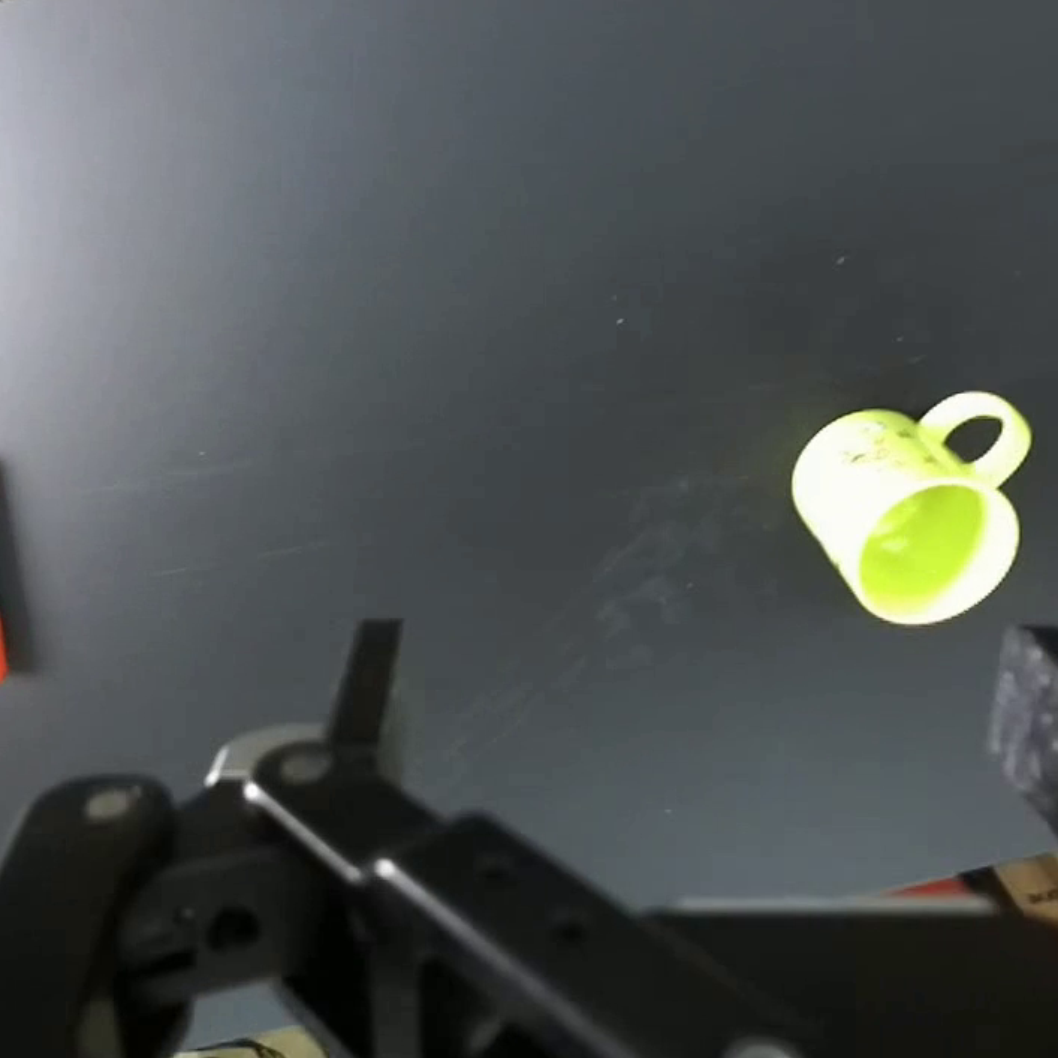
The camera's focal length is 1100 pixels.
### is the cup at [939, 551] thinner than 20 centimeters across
yes

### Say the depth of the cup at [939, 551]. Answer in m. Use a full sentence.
The depth of the cup at [939, 551] is 0.616 meters.

